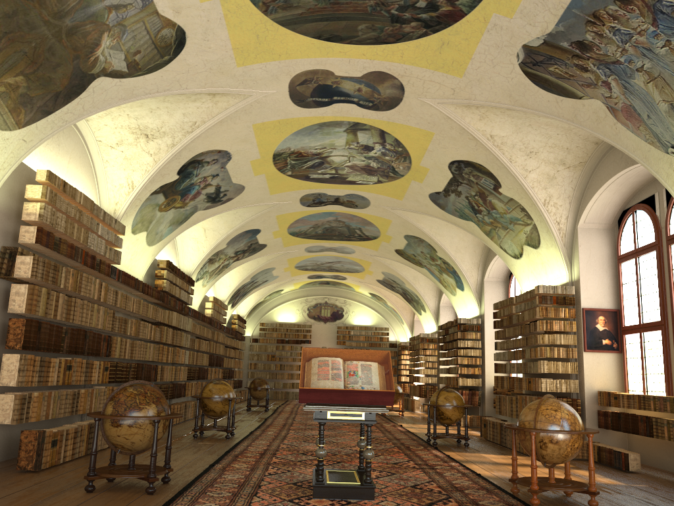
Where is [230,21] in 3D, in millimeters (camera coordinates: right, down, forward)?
(-1745, -3965, 9522)

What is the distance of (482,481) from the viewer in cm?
932

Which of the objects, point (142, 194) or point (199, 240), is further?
point (199, 240)

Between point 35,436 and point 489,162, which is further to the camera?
point 489,162

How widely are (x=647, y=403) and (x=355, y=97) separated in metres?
8.43

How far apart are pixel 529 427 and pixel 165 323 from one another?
12.1 m

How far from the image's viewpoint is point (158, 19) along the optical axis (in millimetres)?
8918

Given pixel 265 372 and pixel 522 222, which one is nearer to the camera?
pixel 522 222

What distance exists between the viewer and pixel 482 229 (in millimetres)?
17317

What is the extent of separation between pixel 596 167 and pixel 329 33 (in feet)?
22.1

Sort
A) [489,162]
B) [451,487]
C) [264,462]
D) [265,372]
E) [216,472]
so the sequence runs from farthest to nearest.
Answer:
[265,372] > [489,162] > [264,462] > [216,472] > [451,487]

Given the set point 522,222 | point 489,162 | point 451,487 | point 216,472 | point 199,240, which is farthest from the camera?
point 199,240

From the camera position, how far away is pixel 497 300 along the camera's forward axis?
21.4 m

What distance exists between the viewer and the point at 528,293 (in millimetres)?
14412

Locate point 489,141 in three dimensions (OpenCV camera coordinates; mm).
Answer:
(3373, -2714, 12919)

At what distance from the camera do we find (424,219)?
2017 cm

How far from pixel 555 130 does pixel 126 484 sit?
10.4 m

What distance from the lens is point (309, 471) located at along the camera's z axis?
31.8ft

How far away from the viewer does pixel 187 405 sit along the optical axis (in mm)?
18914

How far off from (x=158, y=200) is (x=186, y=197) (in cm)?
119

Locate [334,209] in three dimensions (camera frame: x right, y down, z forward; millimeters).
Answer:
(-83, -1999, 21046)

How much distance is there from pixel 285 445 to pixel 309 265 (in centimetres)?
1888

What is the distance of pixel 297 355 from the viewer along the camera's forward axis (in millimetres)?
37618
